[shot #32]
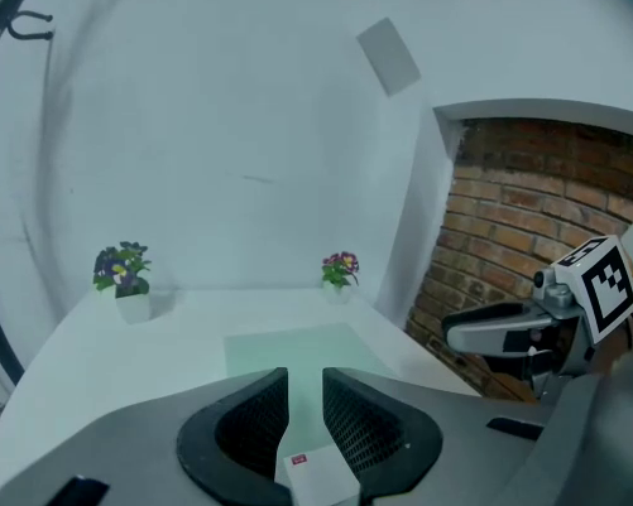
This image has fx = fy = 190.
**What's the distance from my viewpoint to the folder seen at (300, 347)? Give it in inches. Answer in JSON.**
{"result_in": 11.6}

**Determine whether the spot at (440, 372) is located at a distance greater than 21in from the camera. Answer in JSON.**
{"result": false}

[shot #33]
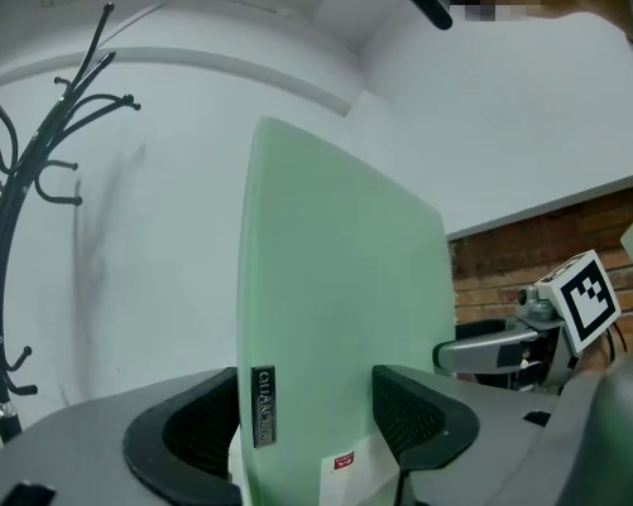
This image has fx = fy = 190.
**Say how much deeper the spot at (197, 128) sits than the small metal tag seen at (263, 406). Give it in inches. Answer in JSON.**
{"result_in": 17.2}

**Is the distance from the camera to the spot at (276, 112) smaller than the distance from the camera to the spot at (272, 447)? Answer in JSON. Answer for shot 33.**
{"result": false}

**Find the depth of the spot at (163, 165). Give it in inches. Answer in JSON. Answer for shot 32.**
{"result_in": 13.8}

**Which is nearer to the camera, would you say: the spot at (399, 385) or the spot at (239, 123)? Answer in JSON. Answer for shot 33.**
{"result": "spot at (399, 385)"}

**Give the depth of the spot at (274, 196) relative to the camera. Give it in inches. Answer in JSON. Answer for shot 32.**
{"result_in": 19.7}

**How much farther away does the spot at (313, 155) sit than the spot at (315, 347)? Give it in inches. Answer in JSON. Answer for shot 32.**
{"result_in": 8.5}

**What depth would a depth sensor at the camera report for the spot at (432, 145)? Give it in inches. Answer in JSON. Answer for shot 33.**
{"result_in": 25.9}

